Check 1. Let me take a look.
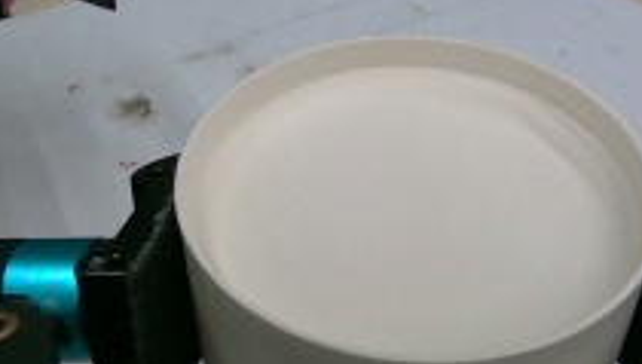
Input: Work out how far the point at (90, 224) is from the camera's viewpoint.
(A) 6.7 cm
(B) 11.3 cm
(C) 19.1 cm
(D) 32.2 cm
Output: (D) 32.2 cm
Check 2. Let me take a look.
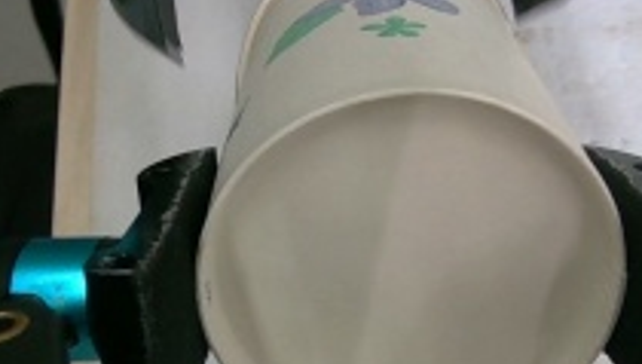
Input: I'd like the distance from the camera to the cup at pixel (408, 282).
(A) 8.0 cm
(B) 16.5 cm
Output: (A) 8.0 cm
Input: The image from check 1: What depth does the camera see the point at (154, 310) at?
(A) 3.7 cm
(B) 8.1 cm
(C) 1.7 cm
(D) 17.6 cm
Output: (B) 8.1 cm
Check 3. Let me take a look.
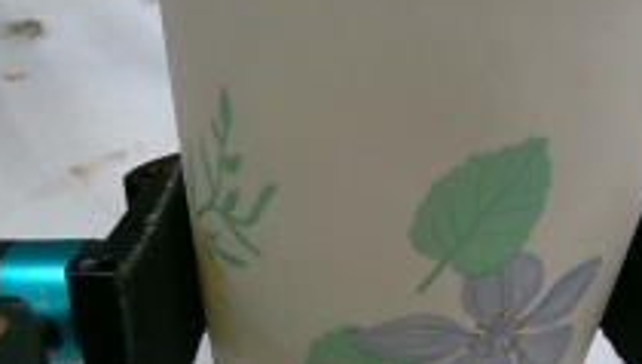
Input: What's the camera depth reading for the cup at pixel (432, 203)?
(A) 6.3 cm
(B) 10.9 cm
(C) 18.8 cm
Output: (A) 6.3 cm
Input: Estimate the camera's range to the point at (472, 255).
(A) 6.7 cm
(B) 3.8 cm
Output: (A) 6.7 cm
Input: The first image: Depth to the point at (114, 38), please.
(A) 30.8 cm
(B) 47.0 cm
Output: (B) 47.0 cm
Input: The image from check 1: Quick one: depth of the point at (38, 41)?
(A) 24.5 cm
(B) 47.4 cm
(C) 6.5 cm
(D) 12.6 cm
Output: (B) 47.4 cm
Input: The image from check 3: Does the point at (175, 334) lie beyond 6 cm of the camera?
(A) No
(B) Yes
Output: (B) Yes
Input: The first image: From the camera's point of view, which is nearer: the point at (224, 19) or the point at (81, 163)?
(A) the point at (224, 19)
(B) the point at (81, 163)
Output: (B) the point at (81, 163)
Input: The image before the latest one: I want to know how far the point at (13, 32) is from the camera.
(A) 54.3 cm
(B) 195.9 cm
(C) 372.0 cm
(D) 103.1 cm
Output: (D) 103.1 cm
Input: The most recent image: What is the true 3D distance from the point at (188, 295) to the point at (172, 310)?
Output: 0.5 cm.
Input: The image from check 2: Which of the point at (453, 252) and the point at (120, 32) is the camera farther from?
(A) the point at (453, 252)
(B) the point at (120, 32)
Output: (B) the point at (120, 32)
